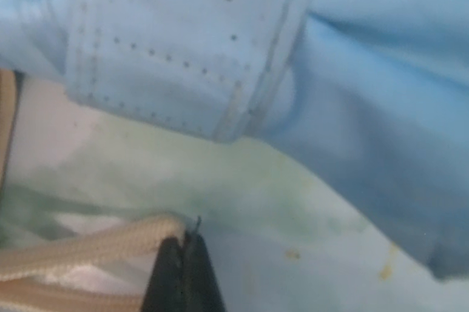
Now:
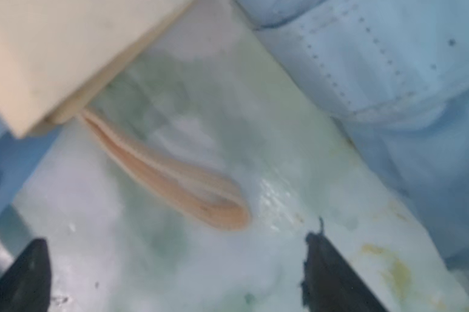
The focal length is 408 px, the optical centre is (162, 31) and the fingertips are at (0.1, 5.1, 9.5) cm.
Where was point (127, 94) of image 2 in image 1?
[28, 233]
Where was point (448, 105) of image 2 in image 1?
[293, 68]
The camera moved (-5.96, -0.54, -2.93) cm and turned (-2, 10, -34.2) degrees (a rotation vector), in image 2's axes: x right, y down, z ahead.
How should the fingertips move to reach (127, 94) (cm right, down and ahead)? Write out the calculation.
Same point in image 1: (28, 233)
Lens distortion: small
Corrected for the turn = (28, 233) rotated by (2, -10, 34.2) degrees = (-148, 95)
Shift in x = -148 − 127 = -275 px
Pixels from centre = -148 − 162 = -310 px
Depth = (focal length × move right − pixels from centre × move ahead) ÷ shift = (408 × (-5.96) − (-310) × (-2.93)) ÷ (-275) = (-2431.68 − 908.3) ÷ (-275) = -3339.98 ÷ (-275) = 12.1 cm
Right of the camera = (x − centre x) × depth ÷ focal length = (127 − 162) × 12.1 ÷ 408 = -1.0 cm
Down from the camera = (y − centre y) × depth ÷ focal length = (94 − 31) × 12.1 ÷ 408 = 1.9 cm
Offset = (right, down, depth) − fingertips = (-1.0, 1.9, 12.1) − (0.1, 5.1, 9.5) = (-1.1, -3.2, 2.6) cm
If I closed now, would that point be between the fingertips? no
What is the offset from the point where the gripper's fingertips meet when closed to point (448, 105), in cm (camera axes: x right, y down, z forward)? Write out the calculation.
Same point in image 1: (293, 68)
Lens distortion: small
Corrected for the turn = (293, 68) rotated by (2, -10, 34.2) degrees = (184, 98)
Shift in x = 184 − 448 = -264 px
Pixels from centre = 184 − 162 = 22 px
Depth = (focal length × move right − pixels from centre × move ahead) ÷ shift = (408 × (-5.96) − 22 × (-2.93)) ÷ (-264) = (-2431.68 − (-64.46)) ÷ (-264) = -2367.22 ÷ (-264) = 9.0 cm
Right of the camera = (x − centre x) × depth ÷ focal length = (448 − 162) × 9.0 ÷ 408 = 6.3 cm
Down from the camera = (y − centre y) × depth ÷ focal length = (105 − 31) × 9.0 ÷ 408 = 1.6 cm
Offset = (right, down, depth) − fingertips = (6.3, 1.6, 9.0) − (0.1, 5.1, 9.5) = (6.2, -3.5, -0.5) cm
If I closed now, would that point be between the fingertips? no
